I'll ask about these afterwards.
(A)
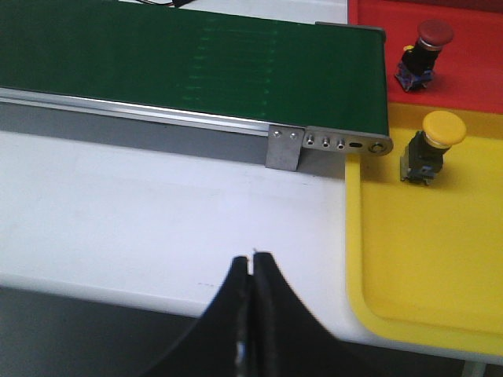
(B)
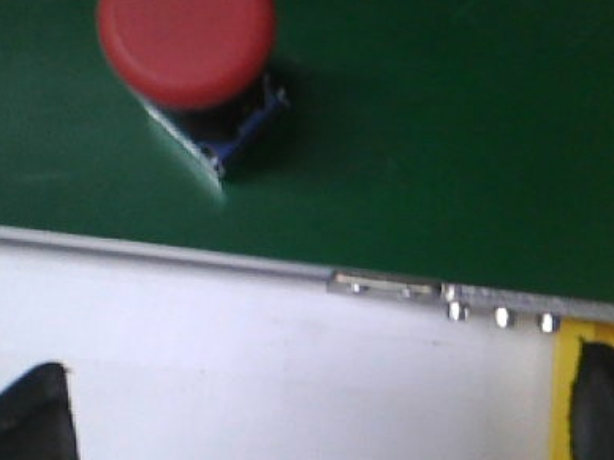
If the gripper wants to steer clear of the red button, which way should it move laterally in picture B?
Right.
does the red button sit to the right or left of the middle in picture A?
Right.
